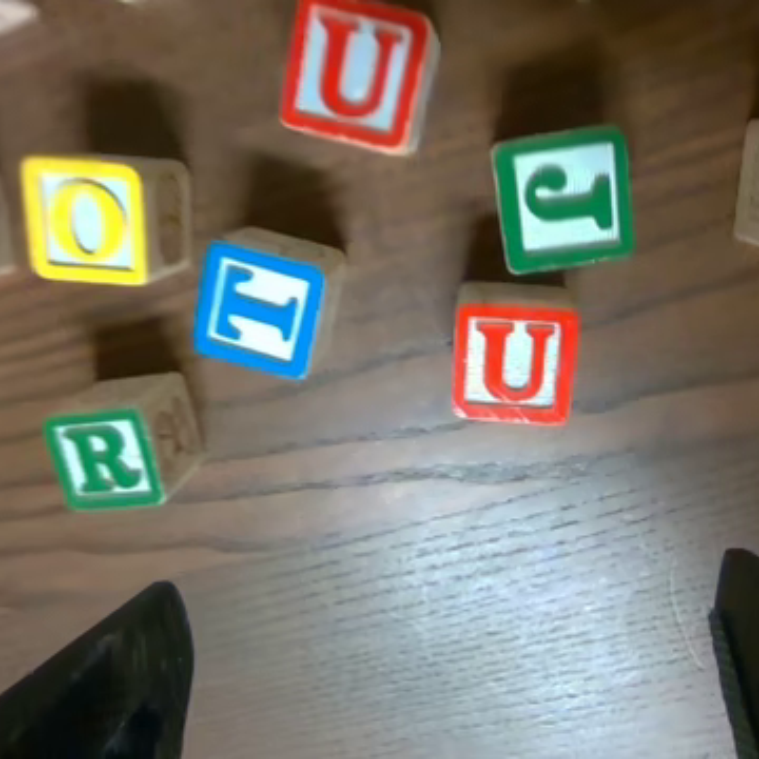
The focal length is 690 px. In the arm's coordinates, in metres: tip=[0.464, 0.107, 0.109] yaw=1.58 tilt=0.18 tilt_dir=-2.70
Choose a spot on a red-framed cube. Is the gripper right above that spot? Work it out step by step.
Red-framed cube: at (365, 43)
Where the gripper would land: (458, 422)
Gap right in the image ~ -0.021 m
Gap up in the image ~ 0.090 m
Image right, in the arm's axes = (cos(yaw), sin(yaw)) = (cos(1.58), sin(1.58)) = (-0.009, 1.000)
Image up, in the arm's axes = (-sin(yaw), cos(yaw)) = (-1.000, -0.009)
Move = gap right * image right + gap up * image up = -0.021 * (-0.009, 1.000) + 0.090 * (-1.000, -0.009) = (-0.090, -0.022) m
Goal = tip + move = (0.464, 0.107) + (-0.090, -0.022) = (0.374, 0.085) m
Distance to move = sqrt((-0.090)**2 + (-0.022)**2) = 0.093 m
Lined up (within 0.02 m)? 0.093 >= 0.02, so no
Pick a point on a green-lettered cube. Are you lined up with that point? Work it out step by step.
Green-lettered cube: at (561, 176)
Where the gripper would land: (458, 422)
Gap right in the image ~ 0.024 m
Gap up in the image ~ 0.062 m
Image right, in the arm's axes = (cos(yaw), sin(yaw)) = (cos(1.58), sin(1.58)) = (-0.009, 1.000)
Image up, in the arm's axes = (-sin(yaw), cos(yaw)) = (-1.000, -0.009)
Move = gap right * image right + gap up * image up = 0.024 * (-0.009, 1.000) + 0.062 * (-1.000, -0.009) = (-0.062, 0.023) m
Goal = tip + move = (0.464, 0.107) + (-0.062, 0.023) = (0.402, 0.130) m
Distance to move = sqrt((-0.062)**2 + 0.023**2) = 0.066 m
Lined up (within 0.02 m)? 0.066 >= 0.02, so no
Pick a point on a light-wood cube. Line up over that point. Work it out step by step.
Light-wood cube: at (123, 433)
Where the gripper would land: (458, 422)
Gap right in the image ~ -0.091 m
Gap up in the image ~ -0.005 m
Image right, in the arm's axes = (cos(yaw), sin(yaw)) = (cos(1.58), sin(1.58)) = (-0.009, 1.000)
Image up, in the arm's axes = (-sin(yaw), cos(yaw)) = (-1.000, -0.009)
Move = gap right * image right + gap up * image up = -0.091 * (-0.009, 1.000) + (-0.005) * (-1.000, -0.009) = (0.006, -0.091) m
Goal = tip + move = (0.464, 0.107) + (0.006, -0.091) = (0.470, 0.016) m
Distance to move = sqrt(0.006**2 + (-0.091)**2) = 0.091 m
Already lined up (within 0.02 m)? 0.091 >= 0.02, so no
